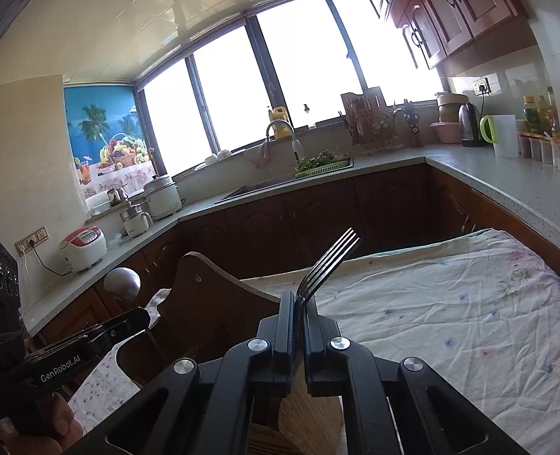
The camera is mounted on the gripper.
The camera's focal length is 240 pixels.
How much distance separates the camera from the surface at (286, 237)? 1.25 m.
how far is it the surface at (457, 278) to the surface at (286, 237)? 1.01 m.
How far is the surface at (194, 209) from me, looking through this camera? 1.46 m.
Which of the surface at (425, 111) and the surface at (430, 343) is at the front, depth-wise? The surface at (430, 343).
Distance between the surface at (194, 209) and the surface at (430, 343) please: 1.46 m.
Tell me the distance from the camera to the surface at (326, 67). 1.49 m.
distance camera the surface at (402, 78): 1.33 m.
